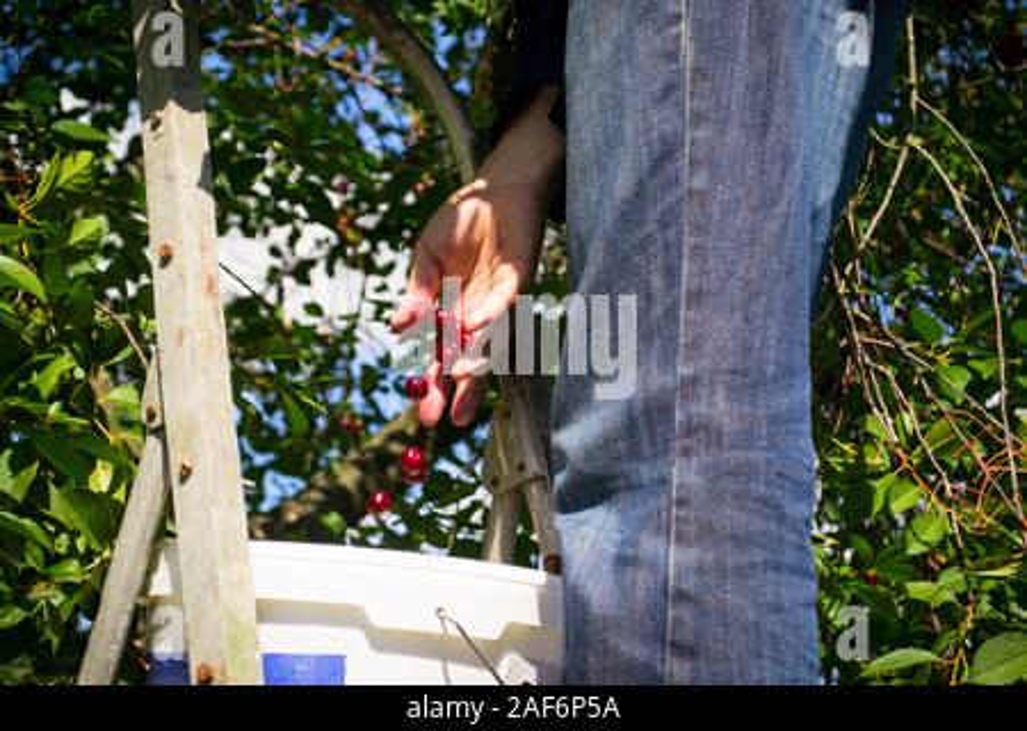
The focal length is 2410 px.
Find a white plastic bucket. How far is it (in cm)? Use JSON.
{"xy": [382, 620], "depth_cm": 157.3}
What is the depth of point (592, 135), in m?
1.589
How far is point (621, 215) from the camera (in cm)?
153.3
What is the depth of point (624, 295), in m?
1.527
